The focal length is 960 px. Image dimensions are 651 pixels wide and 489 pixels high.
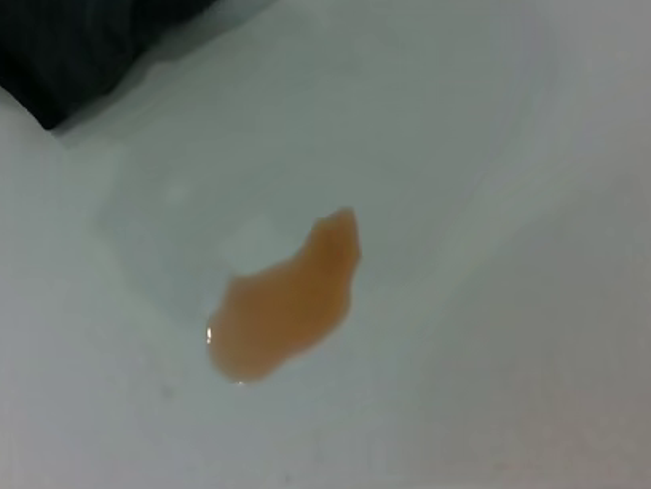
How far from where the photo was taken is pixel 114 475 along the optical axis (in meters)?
0.250

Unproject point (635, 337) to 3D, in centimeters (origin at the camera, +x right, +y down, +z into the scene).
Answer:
(7.8, 2.3, 24.7)

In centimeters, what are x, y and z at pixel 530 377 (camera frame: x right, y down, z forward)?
(5.2, 3.4, 24.6)

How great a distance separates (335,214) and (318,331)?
0.035 meters

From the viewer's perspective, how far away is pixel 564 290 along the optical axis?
0.255 meters

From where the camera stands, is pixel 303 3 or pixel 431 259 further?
pixel 303 3

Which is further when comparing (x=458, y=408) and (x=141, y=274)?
(x=141, y=274)

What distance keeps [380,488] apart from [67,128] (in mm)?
147

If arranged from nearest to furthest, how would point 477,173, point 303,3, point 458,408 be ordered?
point 458,408
point 477,173
point 303,3

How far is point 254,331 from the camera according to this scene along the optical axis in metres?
0.261

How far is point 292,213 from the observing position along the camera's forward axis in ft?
0.905

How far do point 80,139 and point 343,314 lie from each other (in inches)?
4.03

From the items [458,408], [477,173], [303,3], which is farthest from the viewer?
[303,3]

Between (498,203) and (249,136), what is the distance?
7.6 cm

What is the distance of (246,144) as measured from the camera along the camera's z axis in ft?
0.945

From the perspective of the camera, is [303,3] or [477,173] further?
[303,3]

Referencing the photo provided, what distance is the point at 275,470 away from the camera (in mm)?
244

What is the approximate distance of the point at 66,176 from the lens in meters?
0.292

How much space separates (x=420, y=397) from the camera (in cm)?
24.8

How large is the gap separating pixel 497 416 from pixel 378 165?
0.261 ft

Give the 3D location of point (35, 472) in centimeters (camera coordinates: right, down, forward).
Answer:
(-7.6, 6.0, 25.4)

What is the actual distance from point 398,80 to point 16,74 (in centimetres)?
11.8

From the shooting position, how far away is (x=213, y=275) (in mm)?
271
